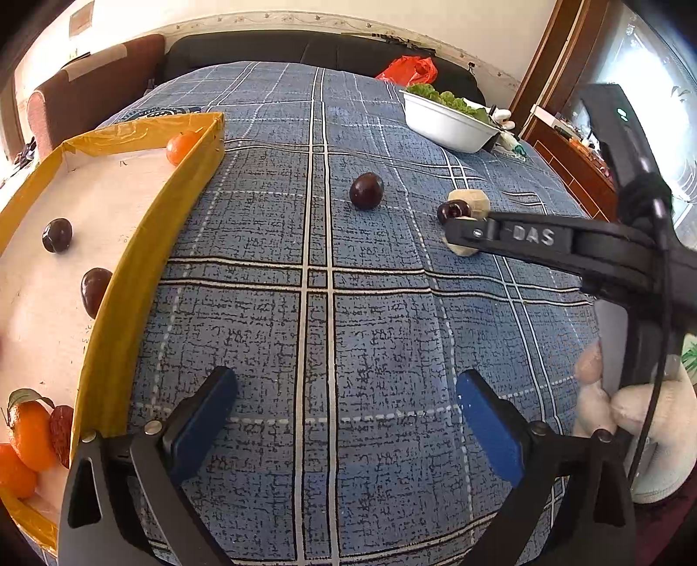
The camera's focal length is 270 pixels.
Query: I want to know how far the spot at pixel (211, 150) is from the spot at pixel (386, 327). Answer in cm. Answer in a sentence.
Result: The spot at pixel (211, 150) and the spot at pixel (386, 327) sit about 18.3cm from each other.
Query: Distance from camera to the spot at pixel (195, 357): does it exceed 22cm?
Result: no
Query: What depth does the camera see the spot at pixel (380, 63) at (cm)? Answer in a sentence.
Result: From the lens, the spot at pixel (380, 63) is about 101.1cm away.
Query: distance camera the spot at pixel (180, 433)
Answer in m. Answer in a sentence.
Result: In this image, the depth of the spot at pixel (180, 433) is roughly 0.062m.
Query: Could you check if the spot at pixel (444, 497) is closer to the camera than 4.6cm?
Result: no
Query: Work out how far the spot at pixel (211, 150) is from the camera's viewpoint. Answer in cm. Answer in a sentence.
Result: The spot at pixel (211, 150) is at a depth of 16.8cm.
